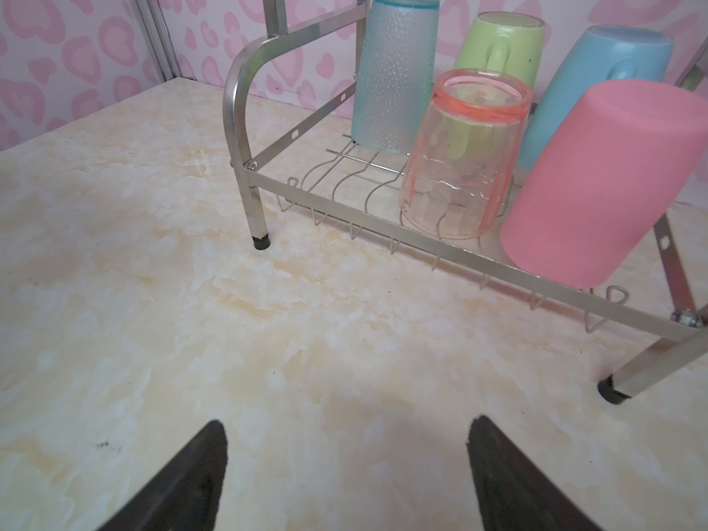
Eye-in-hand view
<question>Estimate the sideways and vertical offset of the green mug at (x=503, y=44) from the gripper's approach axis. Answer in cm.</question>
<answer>13.4 cm right, then 13.1 cm up.</answer>
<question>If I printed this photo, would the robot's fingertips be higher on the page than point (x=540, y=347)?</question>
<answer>Nope.</answer>
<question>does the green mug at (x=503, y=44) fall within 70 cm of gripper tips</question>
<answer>Yep.</answer>
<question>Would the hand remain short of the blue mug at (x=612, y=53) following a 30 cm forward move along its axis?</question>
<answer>Nope.</answer>
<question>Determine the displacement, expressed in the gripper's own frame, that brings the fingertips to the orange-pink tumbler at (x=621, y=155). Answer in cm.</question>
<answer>14.1 cm right, then 6.7 cm up, then 9.5 cm forward.</answer>
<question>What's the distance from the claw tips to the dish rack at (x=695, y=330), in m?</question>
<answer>0.192 m.</answer>
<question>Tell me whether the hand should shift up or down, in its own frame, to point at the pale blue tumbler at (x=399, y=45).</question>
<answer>Up.</answer>
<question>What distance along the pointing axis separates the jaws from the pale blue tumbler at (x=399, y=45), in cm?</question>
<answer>24.3 cm.</answer>
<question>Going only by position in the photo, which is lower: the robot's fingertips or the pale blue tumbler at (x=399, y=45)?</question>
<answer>The robot's fingertips.</answer>
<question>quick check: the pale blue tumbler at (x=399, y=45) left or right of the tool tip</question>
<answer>Right.</answer>
